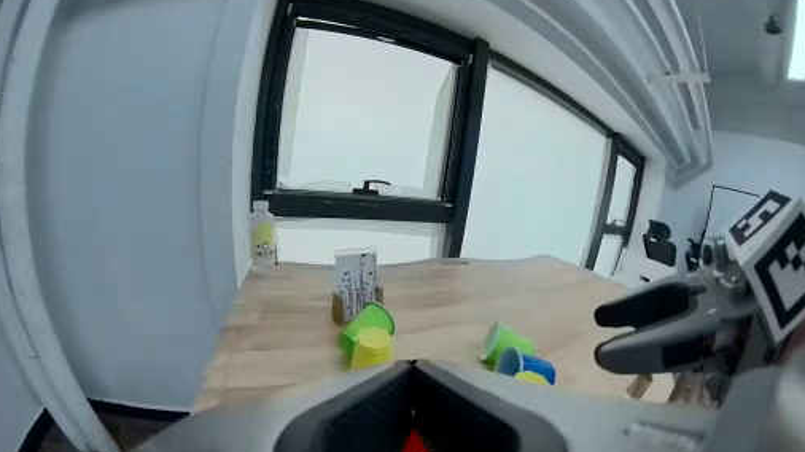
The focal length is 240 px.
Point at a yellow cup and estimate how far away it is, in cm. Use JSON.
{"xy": [374, 347], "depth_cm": 29.1}
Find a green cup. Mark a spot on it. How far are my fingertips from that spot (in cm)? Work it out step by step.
Where the fingertips would meet: pixel (419, 348), depth ~ 11.0 cm
Green cup: pixel (374, 315), depth ~ 38.9 cm
Ahead = object depth - fingertip depth = 38.9 - 11.0 = 27.9 cm
Right of the fingertips ~ -5.5 cm
Down from the fingertips ~ 7.7 cm
Straight-line distance = sqrt(ahead**2 + right**2 + down**2) = sqrt(27.9**2 + (-5.5)**2 + 7.7**2) = 29.5 cm
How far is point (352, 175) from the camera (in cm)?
104.0
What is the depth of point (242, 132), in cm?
60.4
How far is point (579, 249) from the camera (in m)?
1.82
